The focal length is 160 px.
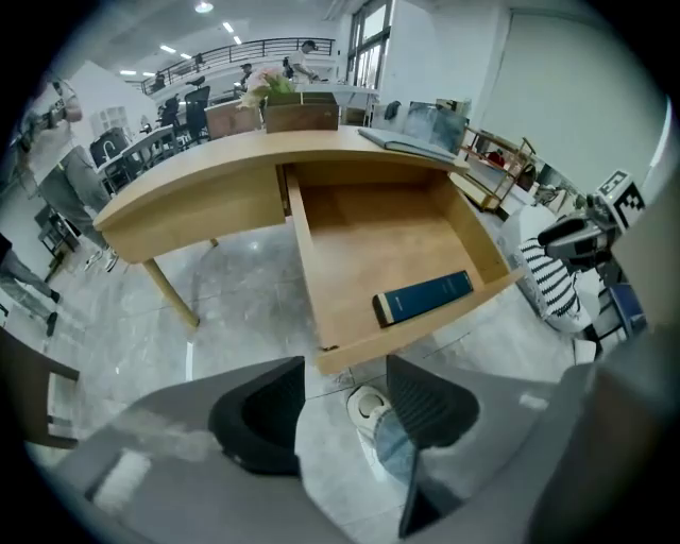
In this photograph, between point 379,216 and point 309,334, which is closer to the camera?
point 379,216

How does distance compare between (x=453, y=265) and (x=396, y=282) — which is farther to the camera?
(x=453, y=265)

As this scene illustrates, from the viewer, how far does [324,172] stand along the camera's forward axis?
0.277 metres

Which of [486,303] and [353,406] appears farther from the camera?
[486,303]

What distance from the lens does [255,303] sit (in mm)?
513

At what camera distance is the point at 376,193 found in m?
0.313

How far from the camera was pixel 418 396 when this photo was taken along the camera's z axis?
0.203ft

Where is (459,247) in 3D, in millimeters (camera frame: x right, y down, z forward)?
(244, -62, 290)

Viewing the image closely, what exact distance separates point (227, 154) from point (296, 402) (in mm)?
316

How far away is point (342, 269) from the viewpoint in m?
0.230

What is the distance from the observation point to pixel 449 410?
1.83 inches

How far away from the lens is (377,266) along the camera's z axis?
0.241 meters

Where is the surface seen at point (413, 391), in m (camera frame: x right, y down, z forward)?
(0.035, 0.057, 0.065)

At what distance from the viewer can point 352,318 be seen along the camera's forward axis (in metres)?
0.202

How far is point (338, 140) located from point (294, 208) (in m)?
0.171

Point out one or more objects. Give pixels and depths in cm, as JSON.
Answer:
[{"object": "white shoe", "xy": [366, 406], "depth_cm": 31.7}, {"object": "drawer", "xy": [393, 255], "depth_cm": 25.5}]

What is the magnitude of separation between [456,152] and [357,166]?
6.363 ft

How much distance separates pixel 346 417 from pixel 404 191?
0.575m
